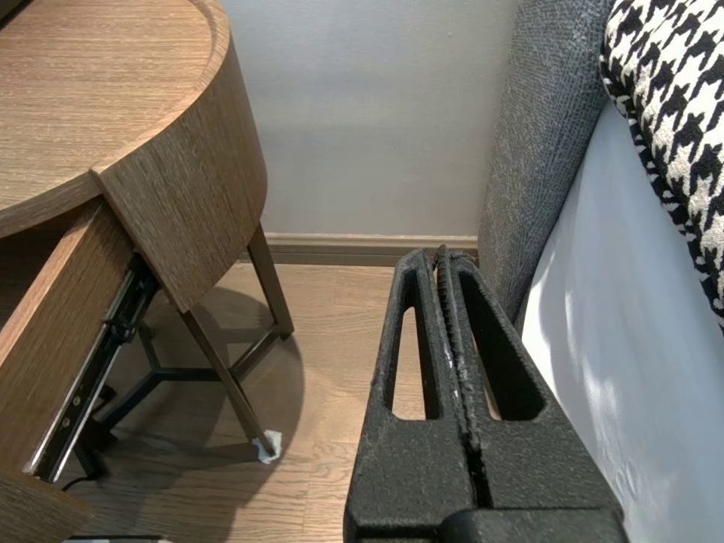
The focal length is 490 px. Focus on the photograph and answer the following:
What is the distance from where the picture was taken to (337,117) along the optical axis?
2.384 ft

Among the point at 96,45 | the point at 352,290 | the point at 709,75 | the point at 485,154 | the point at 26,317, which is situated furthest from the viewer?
the point at 352,290

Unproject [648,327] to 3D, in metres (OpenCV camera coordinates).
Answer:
(0.150, 0.029, 0.254)

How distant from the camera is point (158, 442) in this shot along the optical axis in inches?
33.08

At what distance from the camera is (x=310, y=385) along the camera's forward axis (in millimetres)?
900

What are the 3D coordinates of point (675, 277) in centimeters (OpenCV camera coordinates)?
(14.8, 0.3, 22.9)

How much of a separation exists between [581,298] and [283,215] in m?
0.664

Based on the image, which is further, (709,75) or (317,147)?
(317,147)

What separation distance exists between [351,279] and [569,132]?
72.4 centimetres

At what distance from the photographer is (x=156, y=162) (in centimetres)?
32.5

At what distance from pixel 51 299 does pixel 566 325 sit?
357mm

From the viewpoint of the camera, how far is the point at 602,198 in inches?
12.43

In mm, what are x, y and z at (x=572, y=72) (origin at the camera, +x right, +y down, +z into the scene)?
(142, -135, 328)

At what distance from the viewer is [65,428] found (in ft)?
1.019

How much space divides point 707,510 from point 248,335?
0.836 meters

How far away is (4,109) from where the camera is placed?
33.6 centimetres

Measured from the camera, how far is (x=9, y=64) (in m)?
0.378

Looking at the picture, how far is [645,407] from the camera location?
0.259m

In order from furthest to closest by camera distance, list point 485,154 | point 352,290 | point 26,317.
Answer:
point 352,290
point 485,154
point 26,317

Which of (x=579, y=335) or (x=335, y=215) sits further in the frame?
(x=335, y=215)

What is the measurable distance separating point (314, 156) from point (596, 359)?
22.93 inches

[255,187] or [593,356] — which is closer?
[593,356]

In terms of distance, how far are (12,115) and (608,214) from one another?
0.401 metres
